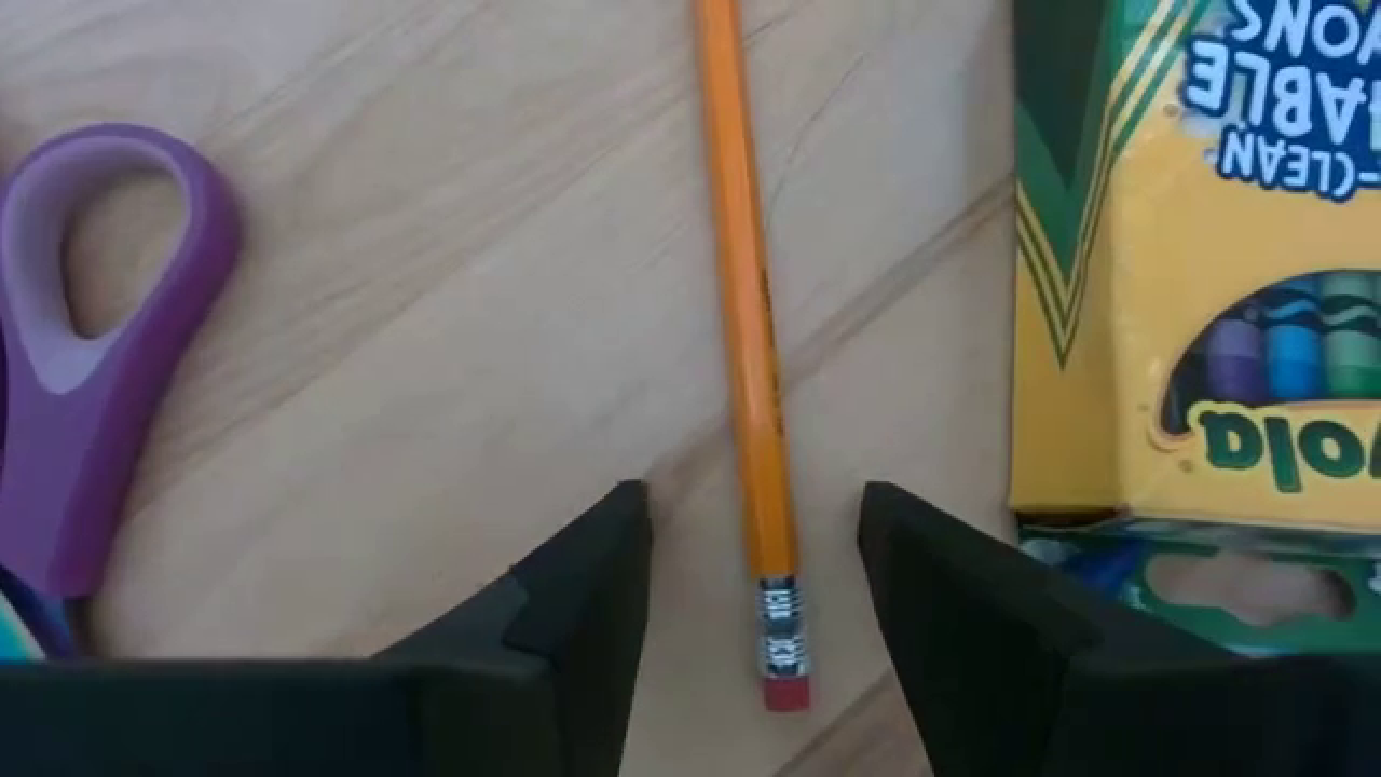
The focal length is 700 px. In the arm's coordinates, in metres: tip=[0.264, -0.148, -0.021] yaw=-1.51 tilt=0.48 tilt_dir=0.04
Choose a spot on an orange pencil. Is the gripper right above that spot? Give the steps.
Orange pencil: pixel (743, 324)
Spot straight below the gripper: (760, 516)
Error right in the image ~ -0.002 m
Error up in the image ~ 0.029 m
Image right, in the arm's axes = (cos(yaw), sin(yaw)) = (cos(-1.51), sin(-1.51)) = (0.061, -0.998)
Image up, in the arm's axes = (-sin(yaw), cos(yaw)) = (0.998, 0.061)
Move = error right * image right + error up * image up = -0.002 * (0.061, -0.998) + 0.029 * (0.998, 0.061) = (0.029, 0.004) m
New position = tip + move = (0.264, -0.148) + (0.029, 0.004) = (0.293, -0.144) m
Distance to move = sqrt(0.029**2 + 0.004**2) = 0.029 m
Lined up (within 0.02 m)? 0.029 >= 0.02, so no
